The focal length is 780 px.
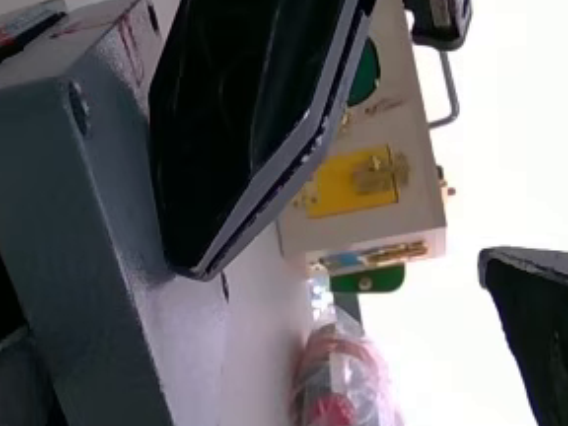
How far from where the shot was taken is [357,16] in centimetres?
13.6

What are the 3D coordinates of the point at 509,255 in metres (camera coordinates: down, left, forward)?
(0.005, -0.027, 0.101)

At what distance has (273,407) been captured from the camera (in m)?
0.45

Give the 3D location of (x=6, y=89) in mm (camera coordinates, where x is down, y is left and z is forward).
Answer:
(-14, 32, 85)

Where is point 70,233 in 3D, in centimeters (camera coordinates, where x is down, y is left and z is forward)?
(0.2, 2.6, 9.0)

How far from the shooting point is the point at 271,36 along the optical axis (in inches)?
4.63

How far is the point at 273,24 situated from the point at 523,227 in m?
0.81

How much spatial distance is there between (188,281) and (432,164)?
0.46 metres

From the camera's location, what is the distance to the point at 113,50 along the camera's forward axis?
0.11m

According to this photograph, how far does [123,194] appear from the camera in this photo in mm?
101

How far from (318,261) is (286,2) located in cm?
49.2

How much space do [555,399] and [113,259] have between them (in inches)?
2.07

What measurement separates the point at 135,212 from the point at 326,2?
45 millimetres

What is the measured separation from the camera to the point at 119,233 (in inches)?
3.73

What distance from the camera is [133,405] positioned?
9.9 cm

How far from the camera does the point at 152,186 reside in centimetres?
11.9

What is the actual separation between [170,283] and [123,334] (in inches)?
0.84

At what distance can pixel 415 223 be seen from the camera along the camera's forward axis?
0.56 metres
